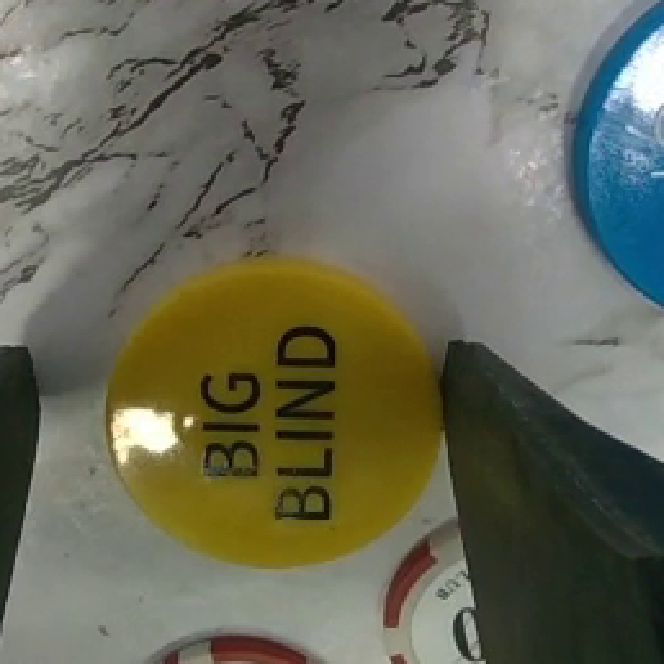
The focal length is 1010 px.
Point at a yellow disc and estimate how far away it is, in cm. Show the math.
Pixel: (276, 425)
Opposite edges: (162, 303), (388, 528)
Span in pixels = sqrt((388 - 162)**2 + (528 - 303)**2) = 319 px
Physical span ~ 4.9 cm
Distance from the camera = focal length * physical span / span in pixels = 1010 * 4.9 / 319 = 15.5 cm
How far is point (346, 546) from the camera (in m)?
0.15
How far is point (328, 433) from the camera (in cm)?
14.9
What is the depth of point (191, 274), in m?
0.15
